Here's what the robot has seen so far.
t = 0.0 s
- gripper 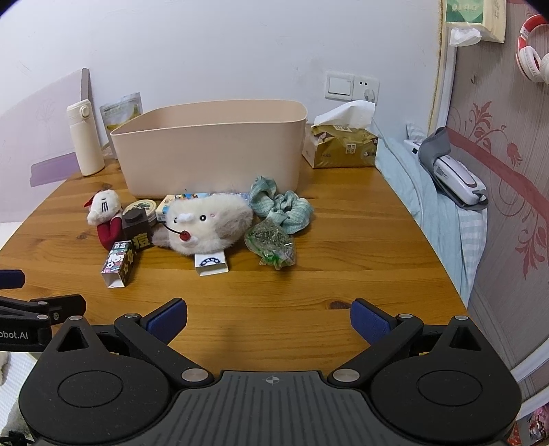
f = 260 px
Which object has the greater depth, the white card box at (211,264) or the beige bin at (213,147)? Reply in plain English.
I'd go with the beige bin.
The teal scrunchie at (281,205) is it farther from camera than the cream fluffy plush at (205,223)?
yes
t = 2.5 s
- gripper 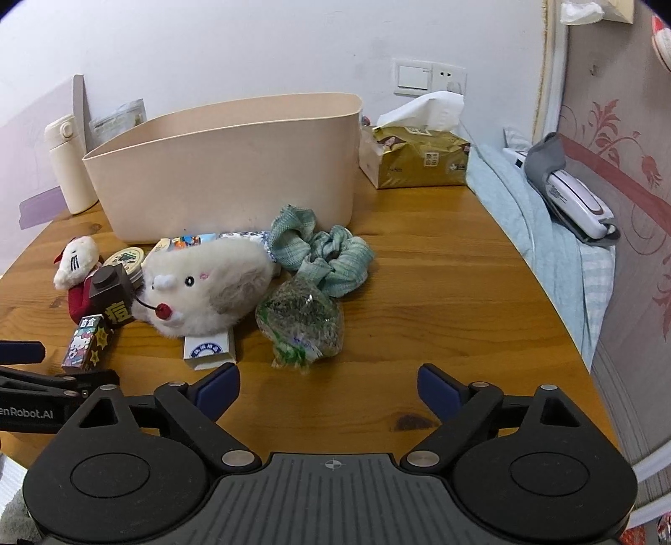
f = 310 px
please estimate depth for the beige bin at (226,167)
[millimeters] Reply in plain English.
Depth: 231 millimeters.
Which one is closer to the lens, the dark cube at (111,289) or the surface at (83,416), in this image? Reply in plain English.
The surface at (83,416), I think.
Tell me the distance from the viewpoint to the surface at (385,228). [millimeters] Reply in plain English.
Depth: 313 millimeters.
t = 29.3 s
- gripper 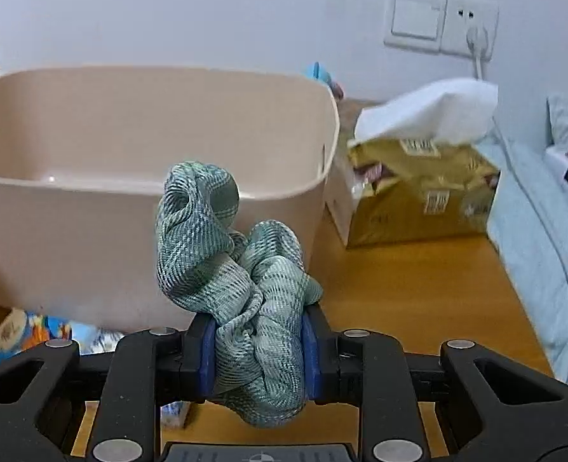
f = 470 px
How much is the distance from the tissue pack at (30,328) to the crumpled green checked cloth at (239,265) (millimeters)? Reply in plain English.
That's roughly 190 millimeters.
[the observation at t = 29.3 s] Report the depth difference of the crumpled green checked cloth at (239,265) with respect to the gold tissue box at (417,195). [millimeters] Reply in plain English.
Looks like -219 millimeters.
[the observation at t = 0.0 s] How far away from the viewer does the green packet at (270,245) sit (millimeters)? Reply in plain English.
I'd say 249 millimeters.
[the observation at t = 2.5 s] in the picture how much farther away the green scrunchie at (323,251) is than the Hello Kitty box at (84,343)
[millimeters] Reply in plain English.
It's 78 millimeters deeper.
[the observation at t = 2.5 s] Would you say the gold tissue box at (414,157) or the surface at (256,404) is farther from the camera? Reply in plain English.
The gold tissue box at (414,157), by depth.
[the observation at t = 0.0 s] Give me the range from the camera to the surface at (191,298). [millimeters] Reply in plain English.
Its depth is about 235 millimeters.
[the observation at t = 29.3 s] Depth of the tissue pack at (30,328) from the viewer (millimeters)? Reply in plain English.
Roughly 256 millimeters from the viewpoint.
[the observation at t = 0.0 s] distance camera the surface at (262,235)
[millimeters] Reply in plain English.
Its depth is about 257 millimeters.
